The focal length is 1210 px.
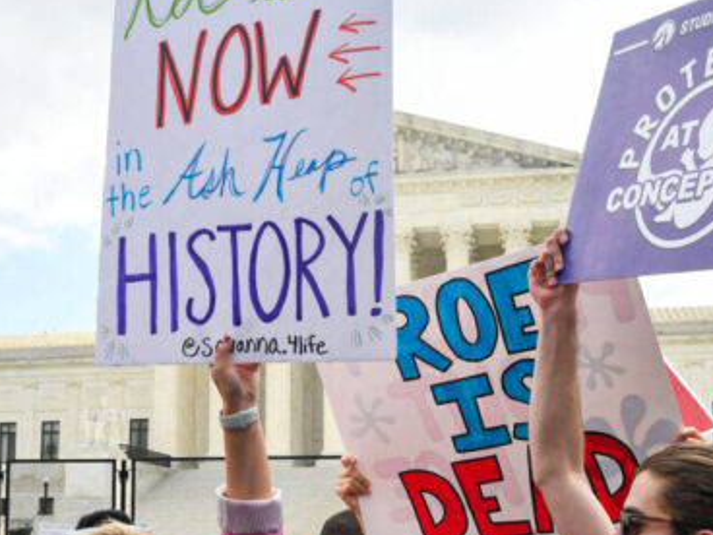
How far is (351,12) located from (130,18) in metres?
0.77

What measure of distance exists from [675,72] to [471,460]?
4.80 feet

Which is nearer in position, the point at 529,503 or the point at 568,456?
the point at 568,456

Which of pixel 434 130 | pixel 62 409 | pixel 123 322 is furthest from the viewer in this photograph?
pixel 62 409

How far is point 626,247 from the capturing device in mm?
2794

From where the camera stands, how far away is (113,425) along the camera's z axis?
55988mm

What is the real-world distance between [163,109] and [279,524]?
1.33m

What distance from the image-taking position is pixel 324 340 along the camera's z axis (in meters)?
3.13

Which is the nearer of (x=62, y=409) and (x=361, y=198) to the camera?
(x=361, y=198)

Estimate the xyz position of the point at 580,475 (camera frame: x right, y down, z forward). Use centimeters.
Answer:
(53, 49, 283)

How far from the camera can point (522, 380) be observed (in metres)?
3.77

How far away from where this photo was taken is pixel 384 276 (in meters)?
3.08

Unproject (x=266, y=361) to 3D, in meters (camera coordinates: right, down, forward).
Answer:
(-0.24, 0.25, 3.21)

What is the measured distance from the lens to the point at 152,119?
3.56 metres

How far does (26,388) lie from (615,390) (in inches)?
2579

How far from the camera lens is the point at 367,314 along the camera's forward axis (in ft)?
10.2

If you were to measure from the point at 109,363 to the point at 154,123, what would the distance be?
0.72 meters

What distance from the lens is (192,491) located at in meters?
36.5

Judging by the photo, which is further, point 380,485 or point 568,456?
point 380,485

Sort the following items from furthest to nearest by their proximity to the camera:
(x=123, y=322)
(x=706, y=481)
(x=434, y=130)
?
(x=434, y=130)
(x=123, y=322)
(x=706, y=481)

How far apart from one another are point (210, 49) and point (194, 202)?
463mm

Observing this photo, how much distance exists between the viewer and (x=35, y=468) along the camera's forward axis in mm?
53211

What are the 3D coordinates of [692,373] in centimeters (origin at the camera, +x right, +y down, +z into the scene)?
(1613, 505, 5715)
